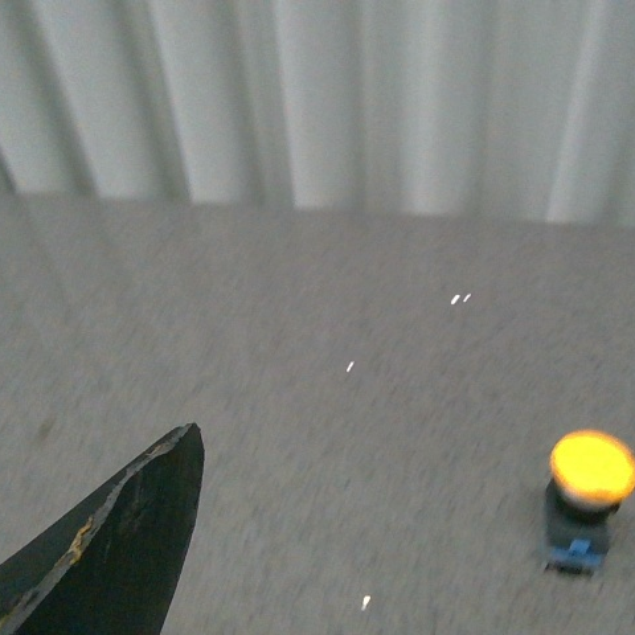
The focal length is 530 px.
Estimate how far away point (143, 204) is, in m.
0.72
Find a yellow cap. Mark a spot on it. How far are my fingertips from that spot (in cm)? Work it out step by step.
Where the fingertips would meet: pixel (418, 421), depth ≈ 10.2 cm
Yellow cap: pixel (593, 466), depth ≈ 24.2 cm
Forward = object depth − fingertip depth = 24.2 − 10.2 = 14.0 cm
Right of the fingertips ≈ 9.5 cm
Down from the fingertips ≈ 4.7 cm
Total distance = √(forward² + right² + down²) = √(14.0² + 9.5² + 4.7²) = 17.6 cm
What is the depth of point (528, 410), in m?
0.37
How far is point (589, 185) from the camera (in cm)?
59.8
